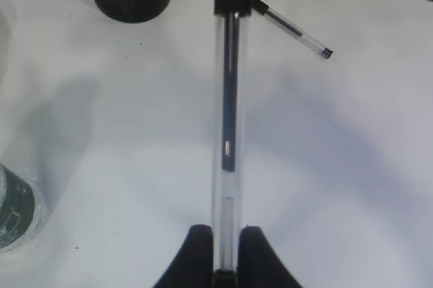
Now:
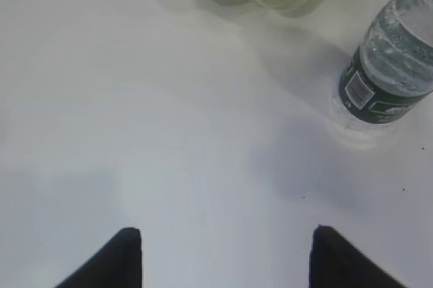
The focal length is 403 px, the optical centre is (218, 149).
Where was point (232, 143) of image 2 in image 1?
out of view
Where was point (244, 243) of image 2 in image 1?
out of view
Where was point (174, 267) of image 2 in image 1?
out of view
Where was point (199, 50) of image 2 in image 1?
out of view
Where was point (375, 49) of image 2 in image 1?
out of view
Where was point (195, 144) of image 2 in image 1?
out of view
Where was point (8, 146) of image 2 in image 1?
out of view
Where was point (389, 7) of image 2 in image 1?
out of view
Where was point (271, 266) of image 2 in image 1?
out of view
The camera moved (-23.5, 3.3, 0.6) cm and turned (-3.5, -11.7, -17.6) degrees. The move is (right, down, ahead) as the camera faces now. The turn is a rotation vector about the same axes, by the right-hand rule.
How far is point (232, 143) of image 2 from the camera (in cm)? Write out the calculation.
Match in image 1: out of view, so can't triangulate
Estimated depth ≈ 34.8 cm
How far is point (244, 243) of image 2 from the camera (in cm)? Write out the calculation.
Match in image 1: out of view, so can't triangulate
Estimated depth ≈ 32.4 cm
